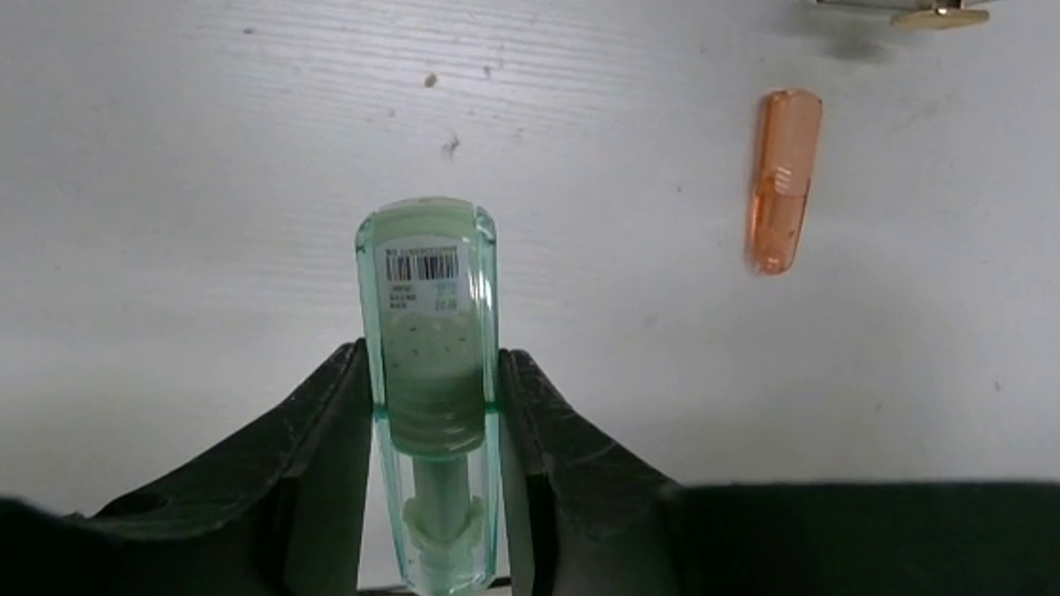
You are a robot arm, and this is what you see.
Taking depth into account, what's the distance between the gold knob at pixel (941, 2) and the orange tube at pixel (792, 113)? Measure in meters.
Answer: 0.072 meters
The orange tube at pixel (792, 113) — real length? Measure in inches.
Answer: 3.4 inches
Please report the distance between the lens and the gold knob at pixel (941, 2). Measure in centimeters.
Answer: 31.4 centimeters
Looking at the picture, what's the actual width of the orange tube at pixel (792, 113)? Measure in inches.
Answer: 1.0 inches
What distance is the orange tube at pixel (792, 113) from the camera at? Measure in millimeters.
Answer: 338 millimeters
